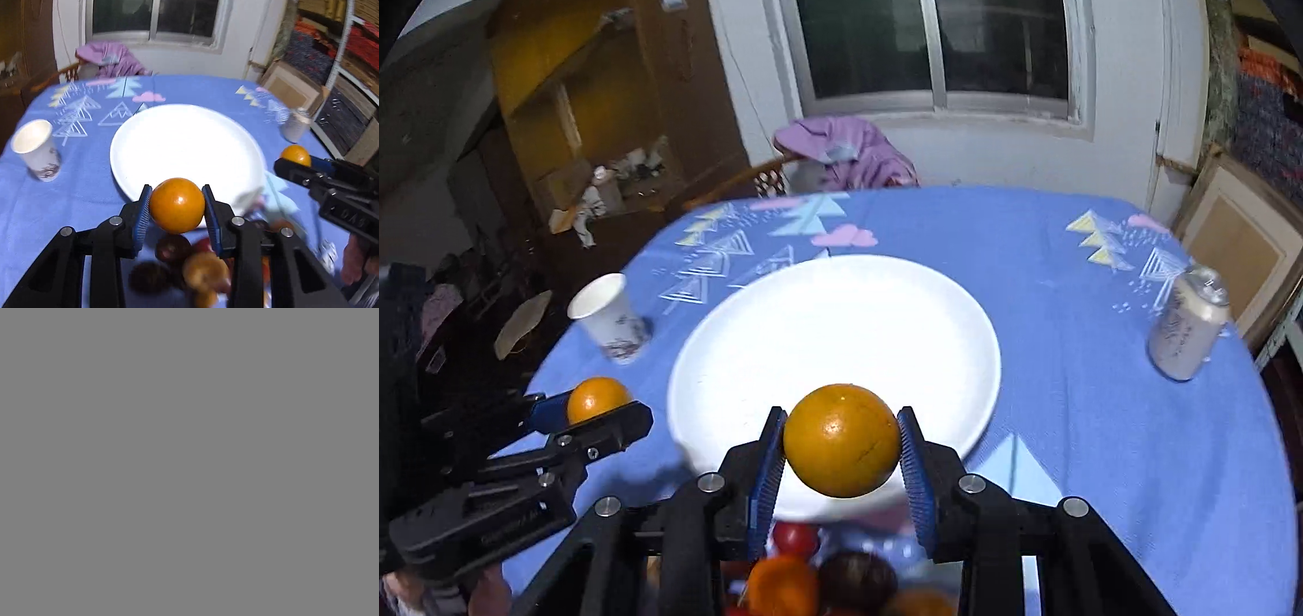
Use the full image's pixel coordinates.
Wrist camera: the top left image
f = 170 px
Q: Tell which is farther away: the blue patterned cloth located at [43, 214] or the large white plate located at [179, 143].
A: large white plate
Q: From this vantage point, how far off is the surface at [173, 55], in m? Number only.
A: 1.172
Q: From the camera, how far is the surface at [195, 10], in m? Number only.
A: 1.018
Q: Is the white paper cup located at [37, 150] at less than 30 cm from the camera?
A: yes
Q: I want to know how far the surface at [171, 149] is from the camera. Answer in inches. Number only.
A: 11.8
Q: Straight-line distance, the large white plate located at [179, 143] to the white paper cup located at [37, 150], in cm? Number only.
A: 24.1
